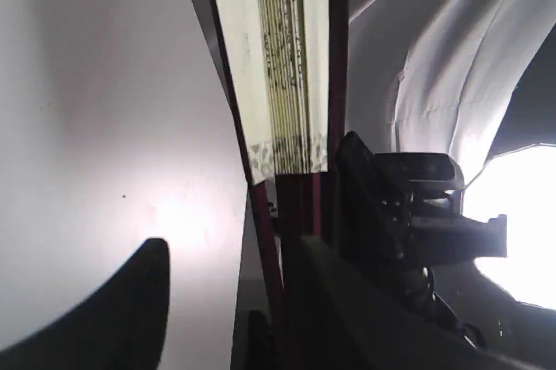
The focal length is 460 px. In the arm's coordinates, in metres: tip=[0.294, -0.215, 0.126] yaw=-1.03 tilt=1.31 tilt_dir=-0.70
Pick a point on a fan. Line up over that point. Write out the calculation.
Fan: at (285, 82)
Where the gripper would land: left of the picture
Gap right in the picture ≈ 0.112 m
Gap up in the picture ≈ 0.064 m
Picture right, in the arm's axes = (cos(yaw), sin(yaw)) = (cos(-1.03), sin(-1.03)) = (0.515, -0.857)
Picture up, in the arm's axes = (-sin(yaw), cos(yaw)) = (0.857, 0.515)
Move = gap right * picture right + gap up * picture up = 0.112 * (0.515, -0.857) + 0.064 * (0.857, 0.515) = (0.113, -0.063) m
New position = tip + move = (0.294, -0.215) + (0.113, -0.063) = (0.407, -0.278) m
Length of the move = sqrt(0.113^2 + (-0.063)^2) = 0.129 m
Lined up before the move (within 0.02 m)? 0.129 >= 0.02, so no
